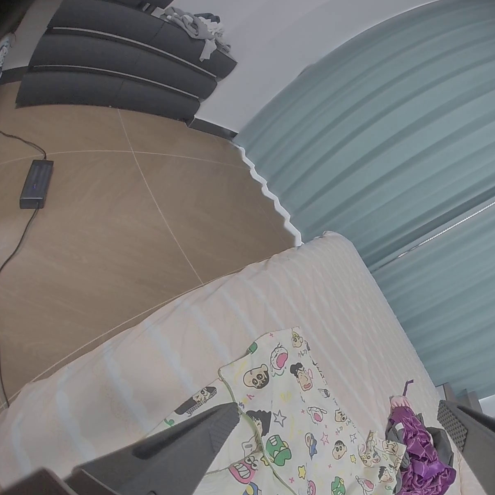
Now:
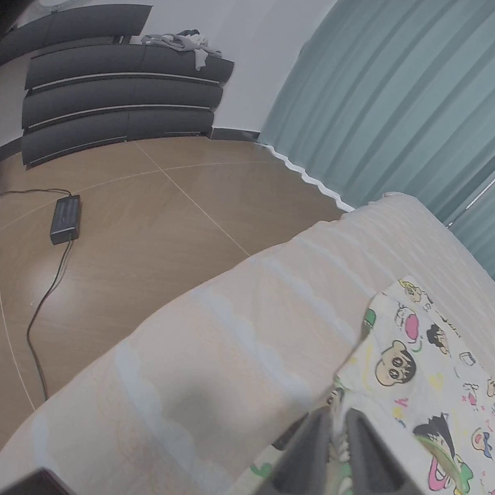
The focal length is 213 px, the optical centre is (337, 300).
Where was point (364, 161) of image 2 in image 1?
[321, 192]
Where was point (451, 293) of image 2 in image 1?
[336, 340]
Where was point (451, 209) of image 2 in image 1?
[386, 253]
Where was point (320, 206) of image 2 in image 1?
[267, 223]
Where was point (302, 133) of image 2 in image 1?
[275, 148]
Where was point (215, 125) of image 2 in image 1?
[197, 115]
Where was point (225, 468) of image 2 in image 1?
[159, 423]
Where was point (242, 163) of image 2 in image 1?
[209, 162]
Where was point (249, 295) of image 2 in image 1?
[180, 335]
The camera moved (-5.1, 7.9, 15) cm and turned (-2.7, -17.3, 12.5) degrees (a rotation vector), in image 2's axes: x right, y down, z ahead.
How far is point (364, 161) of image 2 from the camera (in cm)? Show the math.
Same point in image 1: (321, 192)
Lens distortion: too large to triangulate
Depth by eye ≈ 132.4 cm
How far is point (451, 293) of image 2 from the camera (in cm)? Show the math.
Same point in image 1: (336, 340)
Lens distortion: too large to triangulate
Depth by eye ≈ 42.7 cm
